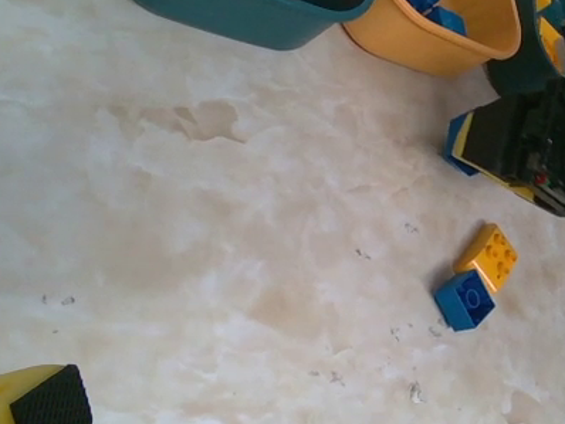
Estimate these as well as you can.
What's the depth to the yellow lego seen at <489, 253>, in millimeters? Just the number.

421

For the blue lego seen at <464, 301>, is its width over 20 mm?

yes

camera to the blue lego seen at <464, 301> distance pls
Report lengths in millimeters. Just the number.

386

